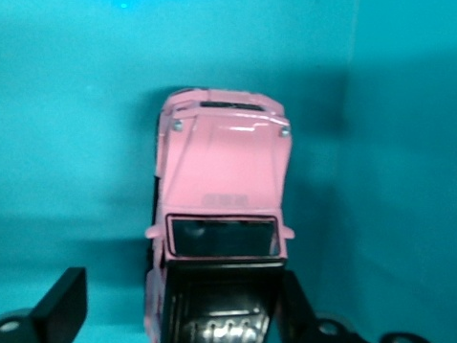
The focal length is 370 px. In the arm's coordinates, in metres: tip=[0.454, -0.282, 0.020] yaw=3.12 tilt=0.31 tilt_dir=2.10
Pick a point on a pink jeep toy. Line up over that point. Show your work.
Pink jeep toy: at (219, 234)
Where the gripper would land: (183, 282)
Gap right in the image ≈ 0.011 m
Gap up in the image ≈ 0.039 m
Image right, in the arm's axes = (cos(yaw), sin(yaw)) = (cos(3.12), sin(3.12)) = (-1.000, 0.022)
Image up, in the arm's axes = (-sin(yaw), cos(yaw)) = (-0.022, -1.000)
Move = gap right × image right + gap up × image up = 0.011 × (-1.000, 0.022) + 0.039 × (-0.022, -1.000) = (-0.012, -0.039) m
Goal = tip + move = (0.454, -0.282) + (-0.012, -0.039) = (0.442, -0.321) m
Distance to move = √((-0.012)² + (-0.039)²) = 0.041 m
Lined up before the move (within 0.02 m)? 0.041 ≥ 0.02, so no
